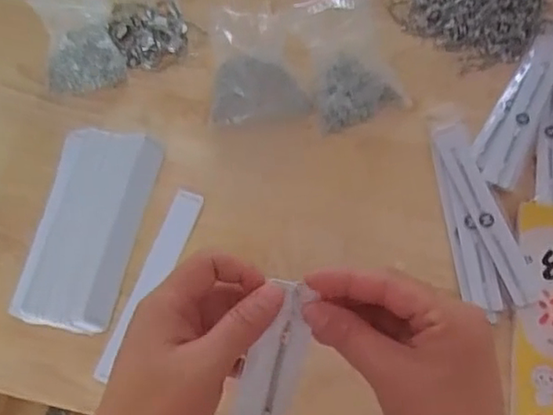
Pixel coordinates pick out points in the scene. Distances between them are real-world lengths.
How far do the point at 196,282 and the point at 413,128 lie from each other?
0.439m

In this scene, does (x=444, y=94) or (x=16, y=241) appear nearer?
(x=16, y=241)

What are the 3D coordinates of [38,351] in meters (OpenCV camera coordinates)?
(-0.222, 0.134, 0.570)

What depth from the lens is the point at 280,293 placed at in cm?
31.4

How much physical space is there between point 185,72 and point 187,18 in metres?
0.074

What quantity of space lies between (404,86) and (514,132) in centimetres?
13.1

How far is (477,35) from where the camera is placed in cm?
73.4

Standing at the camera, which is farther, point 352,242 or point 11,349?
point 352,242

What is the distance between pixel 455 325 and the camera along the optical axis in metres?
0.280

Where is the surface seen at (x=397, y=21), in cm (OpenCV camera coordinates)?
(14.5, -22.3, 74.4)

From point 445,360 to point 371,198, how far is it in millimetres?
379

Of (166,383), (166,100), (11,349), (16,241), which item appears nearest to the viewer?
(166,383)

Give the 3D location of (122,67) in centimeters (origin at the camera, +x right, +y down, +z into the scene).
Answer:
(-17.5, -15.8, 70.3)

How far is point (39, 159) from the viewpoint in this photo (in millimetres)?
654

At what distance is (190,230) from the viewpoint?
0.630 meters

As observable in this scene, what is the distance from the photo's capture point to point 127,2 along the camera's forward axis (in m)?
0.741

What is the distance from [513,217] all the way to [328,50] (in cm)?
27.5

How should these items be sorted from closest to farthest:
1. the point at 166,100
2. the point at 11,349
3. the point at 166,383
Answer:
the point at 166,383
the point at 11,349
the point at 166,100

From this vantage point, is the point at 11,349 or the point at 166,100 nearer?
the point at 11,349

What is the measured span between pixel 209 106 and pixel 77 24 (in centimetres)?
17.6

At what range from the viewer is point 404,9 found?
2.463 feet

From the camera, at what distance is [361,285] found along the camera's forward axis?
11.96 inches

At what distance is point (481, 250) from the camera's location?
0.617 m
